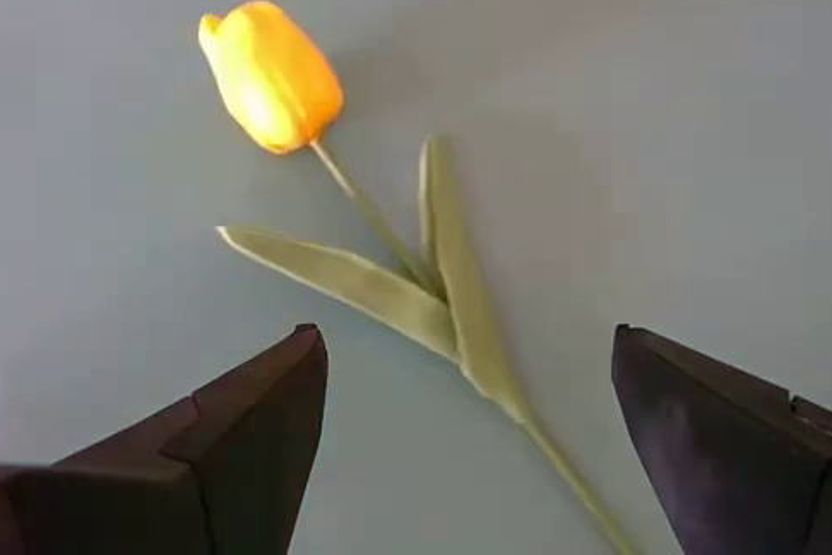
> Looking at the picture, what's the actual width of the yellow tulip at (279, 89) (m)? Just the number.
0.033
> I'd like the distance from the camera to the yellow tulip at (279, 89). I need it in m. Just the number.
0.166
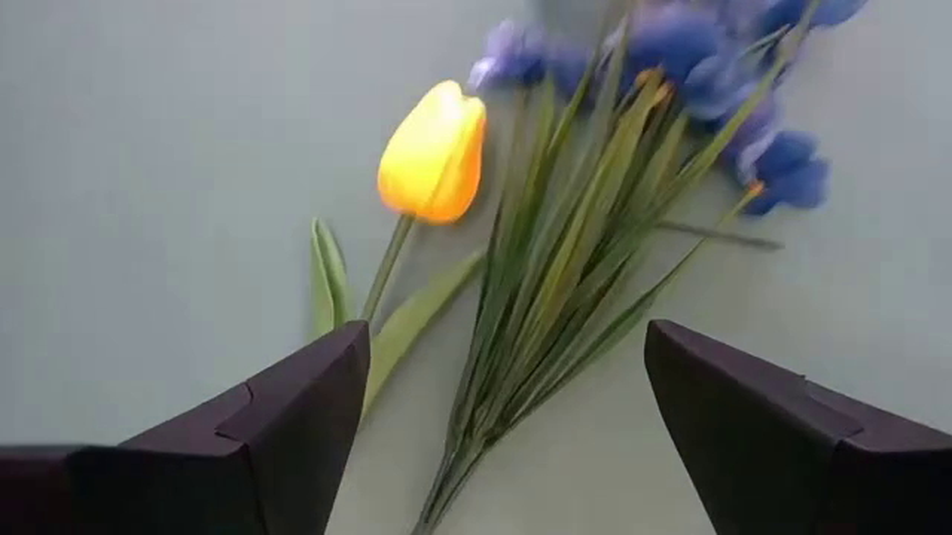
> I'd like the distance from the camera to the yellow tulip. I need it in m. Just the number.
0.154
